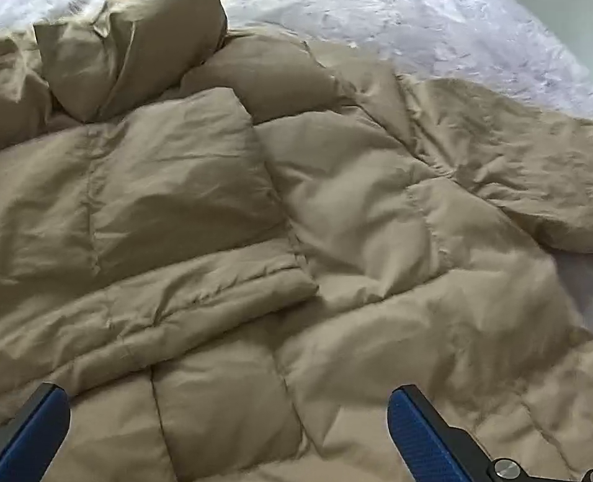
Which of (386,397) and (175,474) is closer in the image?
(175,474)

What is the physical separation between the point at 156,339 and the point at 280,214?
87mm

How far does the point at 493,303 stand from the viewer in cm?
17.9

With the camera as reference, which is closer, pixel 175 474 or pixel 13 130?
pixel 175 474

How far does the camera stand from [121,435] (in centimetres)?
12.7

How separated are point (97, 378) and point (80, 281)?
0.047 meters

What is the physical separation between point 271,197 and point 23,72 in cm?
17.8

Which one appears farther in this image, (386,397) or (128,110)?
(128,110)

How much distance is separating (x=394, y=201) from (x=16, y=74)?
0.244m

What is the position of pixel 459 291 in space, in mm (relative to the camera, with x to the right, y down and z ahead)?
(84, 23, 181)

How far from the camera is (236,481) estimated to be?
12.9 centimetres

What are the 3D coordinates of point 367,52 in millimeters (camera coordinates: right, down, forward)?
(69, -168, 310)

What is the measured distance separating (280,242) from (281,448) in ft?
0.318

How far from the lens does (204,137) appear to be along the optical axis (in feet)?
0.619

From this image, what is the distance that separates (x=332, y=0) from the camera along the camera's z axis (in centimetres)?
36.0

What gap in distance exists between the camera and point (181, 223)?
0.572ft

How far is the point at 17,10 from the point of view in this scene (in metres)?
0.297

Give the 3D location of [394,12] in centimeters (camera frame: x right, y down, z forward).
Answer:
(12.5, -26.5, 37.8)

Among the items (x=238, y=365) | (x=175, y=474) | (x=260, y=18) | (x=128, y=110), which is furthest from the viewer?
(x=260, y=18)

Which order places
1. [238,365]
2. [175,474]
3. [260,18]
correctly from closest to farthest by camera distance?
[175,474]
[238,365]
[260,18]

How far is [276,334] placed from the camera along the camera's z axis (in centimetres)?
16.6

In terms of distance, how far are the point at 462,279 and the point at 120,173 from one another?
18.2 cm

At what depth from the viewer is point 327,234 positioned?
0.196 m
